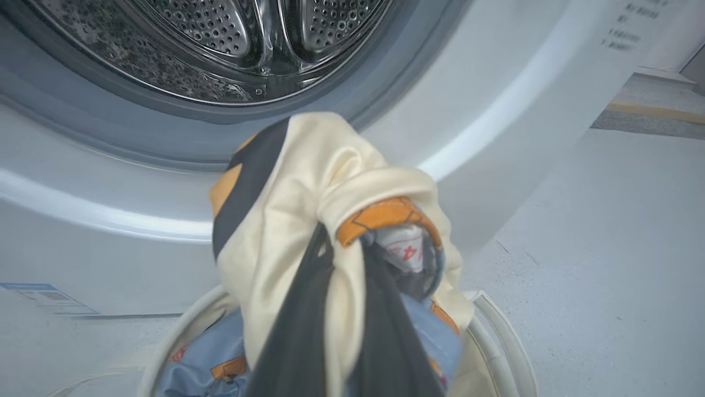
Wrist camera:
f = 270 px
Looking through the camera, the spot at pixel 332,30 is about 47 centimeters away.
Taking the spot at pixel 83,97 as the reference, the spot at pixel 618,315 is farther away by 32 centimeters.
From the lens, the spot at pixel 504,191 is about 26 centimeters away.
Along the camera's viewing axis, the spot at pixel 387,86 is 18 centimeters out.
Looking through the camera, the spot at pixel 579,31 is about 15 centimeters away.
